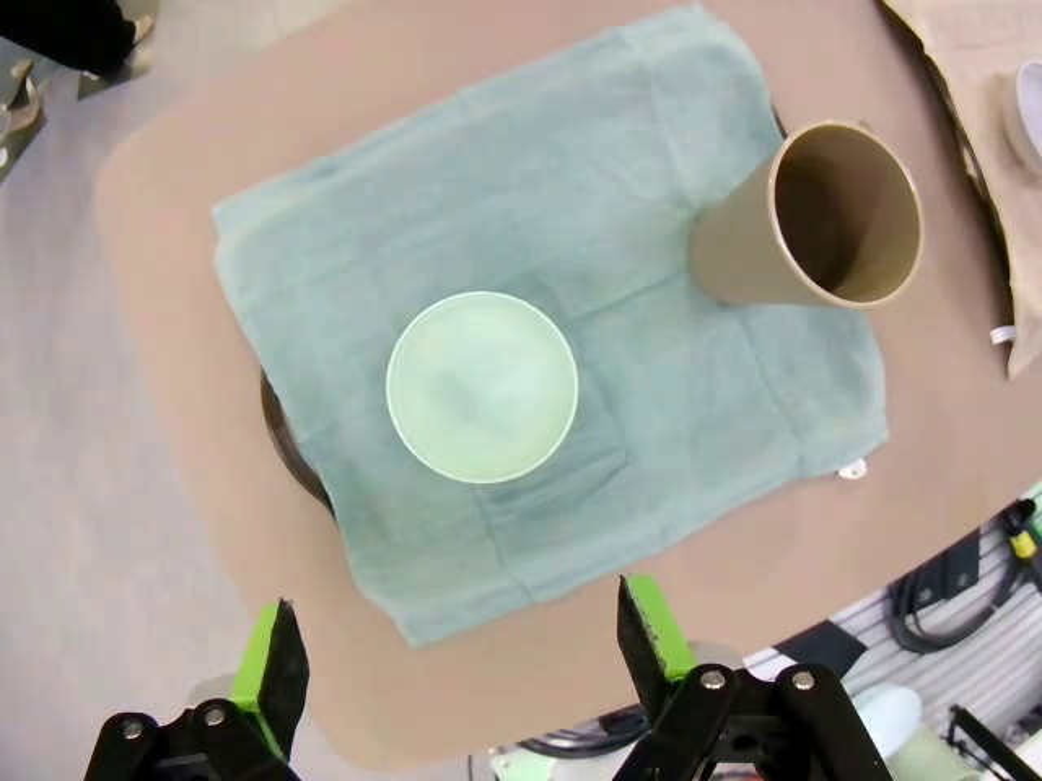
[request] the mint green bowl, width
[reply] 0.116 m or so.
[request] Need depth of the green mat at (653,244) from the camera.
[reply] The camera is 0.381 m from the green mat.
